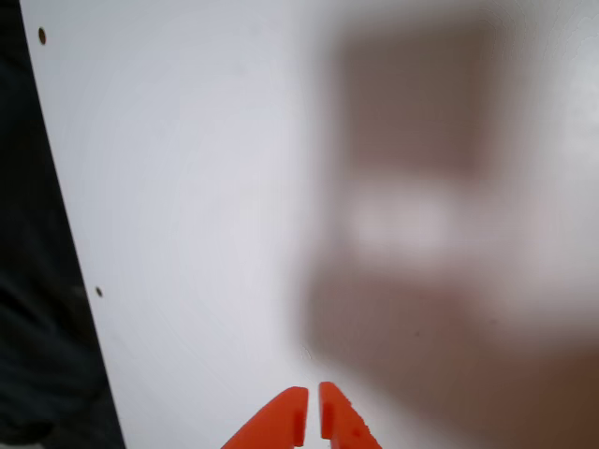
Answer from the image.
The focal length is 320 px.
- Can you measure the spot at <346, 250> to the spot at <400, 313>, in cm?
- 2.8 cm.
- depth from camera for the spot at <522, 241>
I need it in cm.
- 8.7 cm.
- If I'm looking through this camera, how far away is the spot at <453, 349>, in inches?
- 4.2 in.
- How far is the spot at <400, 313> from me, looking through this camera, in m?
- 0.113 m.
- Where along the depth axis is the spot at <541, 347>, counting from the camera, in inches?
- 3.6 in.
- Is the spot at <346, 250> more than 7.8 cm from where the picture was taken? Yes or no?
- Yes.
